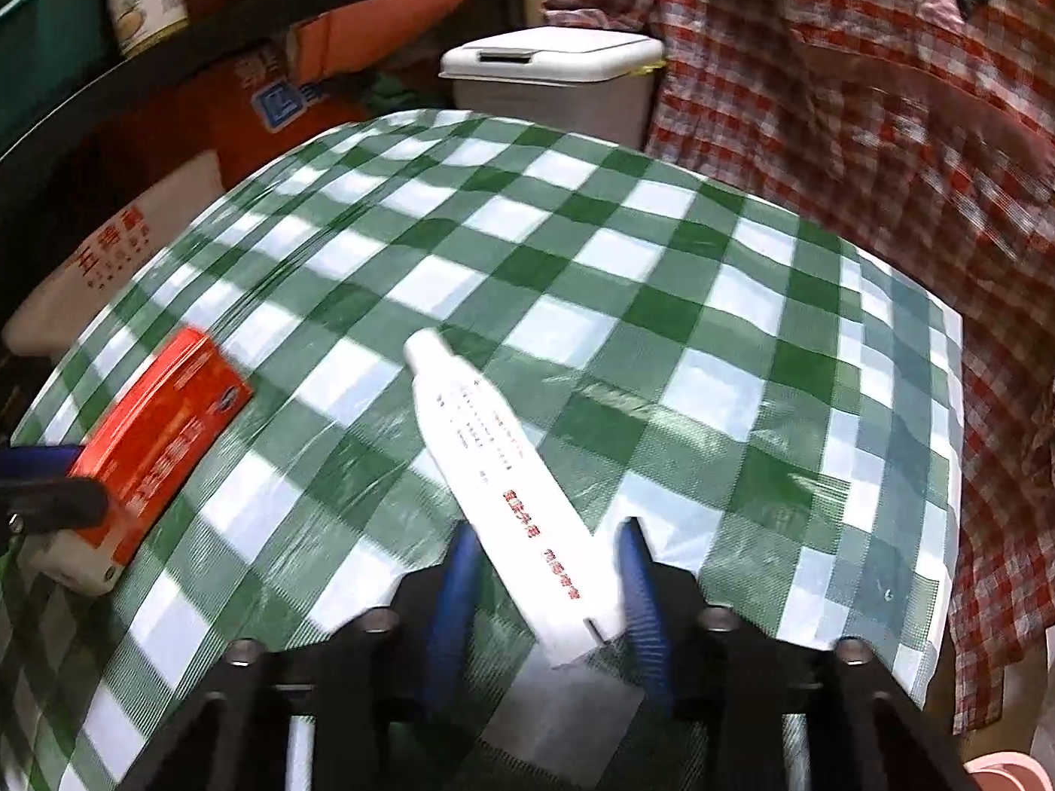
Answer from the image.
Is the white tube's width under 4 centimetres? Answer: Yes
How far does the camera sit from the white lidded trash bin? A rough figure will do. Spell it out. Answer: Thirty-five centimetres
Depth estimate for the carton, please. A rough figure will do. Spell it out. Answer: Twelve centimetres
How far away from the viewer does the white tube sit? A rough figure will do. Spell it out. Answer: Fourteen centimetres
